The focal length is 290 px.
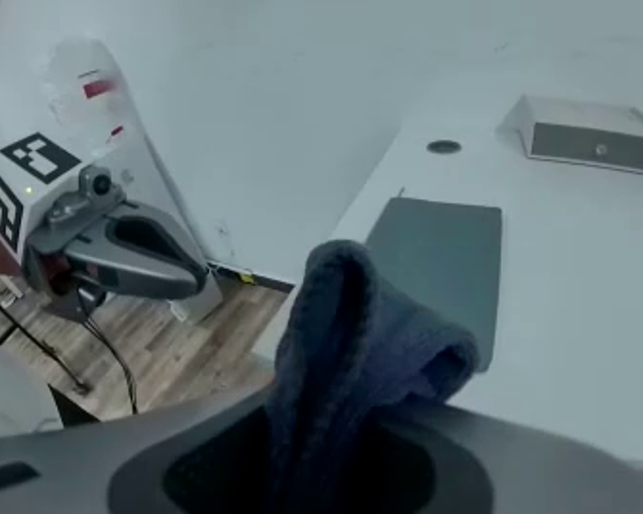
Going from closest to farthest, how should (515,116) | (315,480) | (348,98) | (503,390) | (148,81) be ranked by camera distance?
(315,480) < (503,390) < (515,116) < (348,98) < (148,81)

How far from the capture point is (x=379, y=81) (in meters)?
0.556

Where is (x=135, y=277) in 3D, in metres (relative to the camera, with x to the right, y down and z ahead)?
(-0.131, 0.015, 0.182)

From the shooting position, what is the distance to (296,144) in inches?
30.09

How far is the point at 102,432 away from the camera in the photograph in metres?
0.055

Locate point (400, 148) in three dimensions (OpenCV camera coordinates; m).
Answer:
(0.153, -0.208, 0.530)

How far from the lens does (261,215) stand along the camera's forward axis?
1.041 meters

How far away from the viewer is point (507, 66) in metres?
0.423

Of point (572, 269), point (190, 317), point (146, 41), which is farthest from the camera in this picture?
point (190, 317)

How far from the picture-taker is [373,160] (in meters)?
0.692

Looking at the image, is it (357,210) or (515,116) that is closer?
(357,210)

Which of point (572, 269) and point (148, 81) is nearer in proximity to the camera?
point (572, 269)

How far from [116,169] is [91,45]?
51.3 centimetres

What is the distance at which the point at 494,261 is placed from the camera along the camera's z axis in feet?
0.861

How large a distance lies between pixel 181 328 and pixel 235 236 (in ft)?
1.697

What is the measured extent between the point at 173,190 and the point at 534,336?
136.8 centimetres

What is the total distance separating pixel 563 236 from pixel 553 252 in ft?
0.109

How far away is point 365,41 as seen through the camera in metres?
0.507

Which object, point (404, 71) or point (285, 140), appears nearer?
point (404, 71)

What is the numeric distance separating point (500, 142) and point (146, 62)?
42.65 inches

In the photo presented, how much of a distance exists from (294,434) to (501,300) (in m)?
0.228

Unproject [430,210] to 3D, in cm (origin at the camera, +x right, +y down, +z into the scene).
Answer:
(13.5, -5.7, 34.5)

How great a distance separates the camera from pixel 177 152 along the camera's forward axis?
1026 millimetres
